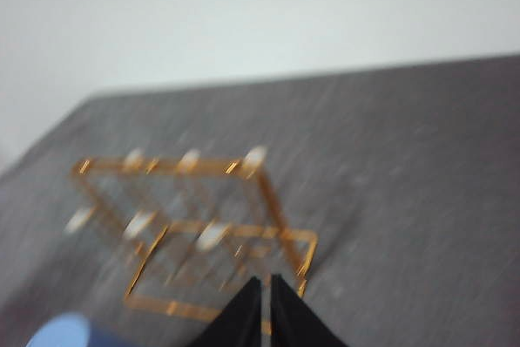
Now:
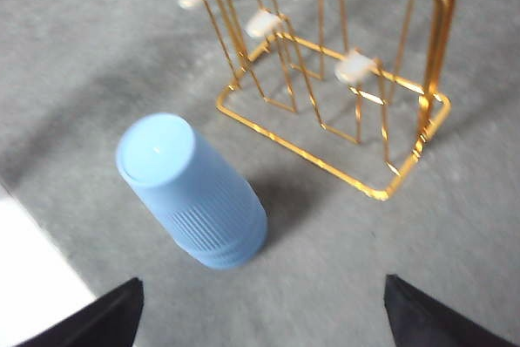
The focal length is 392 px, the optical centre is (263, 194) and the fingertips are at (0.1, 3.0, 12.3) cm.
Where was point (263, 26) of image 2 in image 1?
[137, 227]
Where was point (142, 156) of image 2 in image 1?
out of view
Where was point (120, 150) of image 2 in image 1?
out of view
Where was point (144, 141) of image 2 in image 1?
out of view
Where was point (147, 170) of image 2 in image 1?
out of view
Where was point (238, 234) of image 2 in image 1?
out of view
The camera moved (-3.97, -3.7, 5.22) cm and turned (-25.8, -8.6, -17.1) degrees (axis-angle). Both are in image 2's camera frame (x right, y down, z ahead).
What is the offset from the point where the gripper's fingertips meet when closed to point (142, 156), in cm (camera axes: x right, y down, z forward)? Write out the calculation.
Match in image 1: out of view, so can't triangulate
Depth by eye ≈ 26.3 cm
Right of the camera = (x - centre x) × depth / focal length = (142 - 263) × 26.3 / 392 = -8.1 cm
Down from the camera = (y - centre y) × depth / focal length = (156 - 194) × 26.3 / 392 = -2.5 cm
Offset = (right, down, depth) - fingertips = (-8.1, -2.5, 26.3) - (0.1, 3.0, 12.3) = (-8.2, -5.5, 14.0) cm
Is that point where the fingertips would close? no
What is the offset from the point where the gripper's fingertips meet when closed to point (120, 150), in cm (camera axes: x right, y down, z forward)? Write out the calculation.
Match in image 1: out of view, so can't triangulate
Depth by eye ≈ 27.0 cm
Right of the camera = (x - centre x) × depth / focal length = (120 - 263) × 27.0 / 392 = -9.8 cm
Down from the camera = (y - centre y) × depth / focal length = (150 - 194) × 27.0 / 392 = -3.0 cm
Offset = (right, down, depth) - fingertips = (-9.8, -3.0, 27.0) - (0.1, 3.0, 12.3) = (-9.9, -6.0, 14.7) cm
Is that point where the fingertips would close? no
